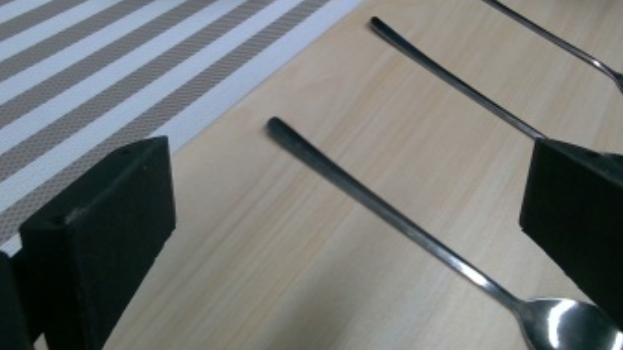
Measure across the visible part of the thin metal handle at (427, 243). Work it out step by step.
Actual size ≈ 13.3 cm
Edge pixels: (269, 123), (514, 309)
Apparent size = √((514 − 269)² + (309 − 123)²) = 308 px
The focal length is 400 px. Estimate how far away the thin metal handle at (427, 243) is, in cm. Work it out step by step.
Distance = focal length × actual size ÷ apparent size = 400 × 13.3 ÷ 308 = 17.3 cm
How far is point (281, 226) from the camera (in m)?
0.17
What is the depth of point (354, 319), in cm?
15.2
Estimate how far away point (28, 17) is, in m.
0.20
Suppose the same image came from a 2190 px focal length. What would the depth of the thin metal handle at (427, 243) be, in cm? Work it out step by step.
Distance = focal length × actual size ÷ apparent size = 2190 × 13.3 ÷ 308 = 94.6 cm
